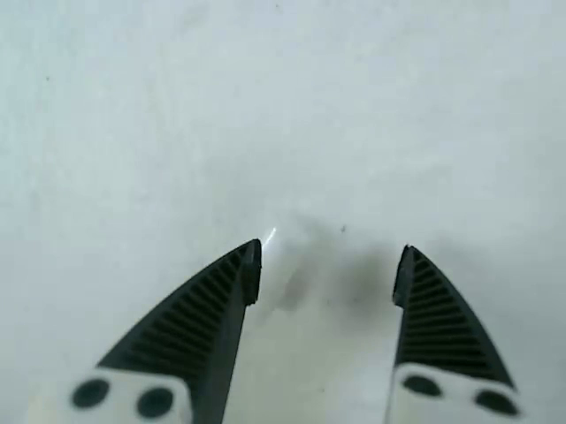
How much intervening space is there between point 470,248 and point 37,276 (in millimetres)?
210

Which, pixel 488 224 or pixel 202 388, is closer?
pixel 202 388

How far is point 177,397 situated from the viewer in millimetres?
73

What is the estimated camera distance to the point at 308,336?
0.183 meters

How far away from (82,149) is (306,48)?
10.7 centimetres

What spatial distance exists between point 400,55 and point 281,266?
0.311ft

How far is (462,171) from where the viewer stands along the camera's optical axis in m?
0.143

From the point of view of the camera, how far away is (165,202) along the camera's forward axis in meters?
0.175

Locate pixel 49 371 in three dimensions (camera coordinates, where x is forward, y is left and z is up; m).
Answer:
(0.236, 0.144, -0.094)

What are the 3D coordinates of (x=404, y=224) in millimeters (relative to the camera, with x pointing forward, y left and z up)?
(154, -43, -5)

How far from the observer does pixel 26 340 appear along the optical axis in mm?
231

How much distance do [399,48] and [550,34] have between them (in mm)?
47

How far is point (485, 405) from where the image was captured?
7.4 centimetres

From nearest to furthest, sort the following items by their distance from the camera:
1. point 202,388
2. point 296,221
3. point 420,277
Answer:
point 202,388
point 420,277
point 296,221

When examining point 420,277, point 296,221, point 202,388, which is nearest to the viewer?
point 202,388

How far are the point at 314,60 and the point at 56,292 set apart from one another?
6.95 inches

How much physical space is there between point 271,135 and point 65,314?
0.153 meters

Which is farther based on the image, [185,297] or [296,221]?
[296,221]

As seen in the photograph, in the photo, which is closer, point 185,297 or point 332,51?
point 185,297

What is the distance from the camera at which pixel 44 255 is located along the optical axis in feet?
0.661

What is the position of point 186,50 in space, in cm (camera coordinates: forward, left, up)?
(15.5, 4.2, 6.3)

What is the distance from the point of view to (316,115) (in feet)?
0.485

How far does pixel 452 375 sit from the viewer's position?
80 mm
